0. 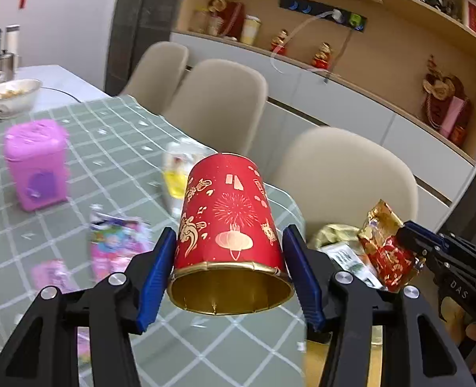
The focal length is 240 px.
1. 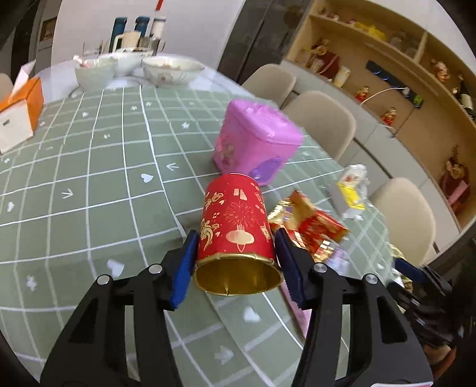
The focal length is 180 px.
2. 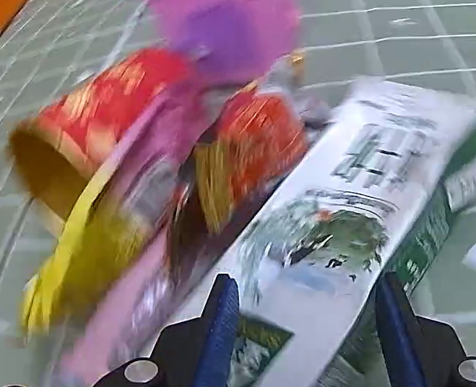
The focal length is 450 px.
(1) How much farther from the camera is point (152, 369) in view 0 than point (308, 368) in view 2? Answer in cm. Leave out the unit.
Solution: 5.0
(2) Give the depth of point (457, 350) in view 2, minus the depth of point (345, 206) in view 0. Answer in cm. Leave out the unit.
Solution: -40.8
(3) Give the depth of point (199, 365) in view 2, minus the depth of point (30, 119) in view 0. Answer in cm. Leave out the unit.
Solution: -28.9
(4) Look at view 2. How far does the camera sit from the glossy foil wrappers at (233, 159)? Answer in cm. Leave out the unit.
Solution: 14.6
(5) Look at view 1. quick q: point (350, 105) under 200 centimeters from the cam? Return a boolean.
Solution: True
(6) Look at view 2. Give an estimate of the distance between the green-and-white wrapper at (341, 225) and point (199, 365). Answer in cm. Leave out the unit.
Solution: 5.9
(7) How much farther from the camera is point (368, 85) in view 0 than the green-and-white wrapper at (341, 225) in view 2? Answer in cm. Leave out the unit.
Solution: 85.8
